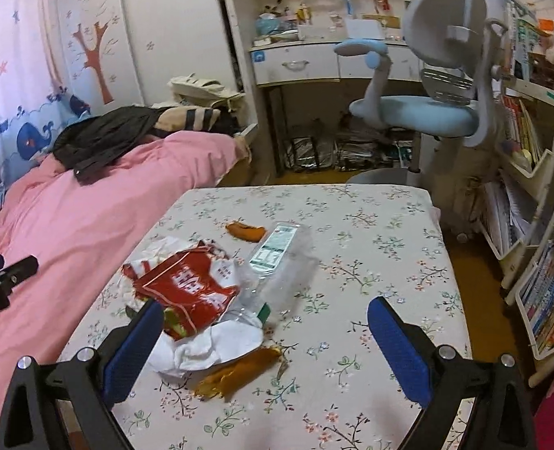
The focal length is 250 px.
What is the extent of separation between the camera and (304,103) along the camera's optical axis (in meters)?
1.581

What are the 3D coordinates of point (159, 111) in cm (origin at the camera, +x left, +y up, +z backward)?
(42.7, 42.1, -78.4)

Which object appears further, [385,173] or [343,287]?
[385,173]

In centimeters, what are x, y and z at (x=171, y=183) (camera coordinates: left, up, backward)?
(25.3, 10.2, -56.3)

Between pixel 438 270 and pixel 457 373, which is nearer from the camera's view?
pixel 457 373

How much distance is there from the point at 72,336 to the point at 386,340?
1.272ft

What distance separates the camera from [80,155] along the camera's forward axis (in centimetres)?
81.3

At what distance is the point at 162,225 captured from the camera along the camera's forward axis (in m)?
0.451

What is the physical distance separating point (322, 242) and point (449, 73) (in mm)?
611

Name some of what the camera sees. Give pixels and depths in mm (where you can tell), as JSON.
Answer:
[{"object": "red snack bag", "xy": [187, 284], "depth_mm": 242}, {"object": "clear plastic bottle", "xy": [281, 260]}, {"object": "blue-grey desk chair", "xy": [428, 109], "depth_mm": 517}, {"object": "floral table", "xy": [367, 219], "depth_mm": 384}, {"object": "brown wrapper", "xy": [236, 374], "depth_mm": 194}, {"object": "orange peel", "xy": [246, 230], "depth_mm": 383}]

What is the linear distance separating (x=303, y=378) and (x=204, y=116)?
84.8 centimetres

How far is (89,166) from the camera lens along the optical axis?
1.942ft

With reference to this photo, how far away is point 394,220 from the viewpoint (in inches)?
14.54

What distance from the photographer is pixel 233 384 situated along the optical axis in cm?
19.1

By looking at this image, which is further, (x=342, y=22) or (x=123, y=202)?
(x=342, y=22)

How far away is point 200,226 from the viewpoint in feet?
1.419

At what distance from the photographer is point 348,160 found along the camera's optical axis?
1.453 m

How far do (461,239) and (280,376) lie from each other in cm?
101.2
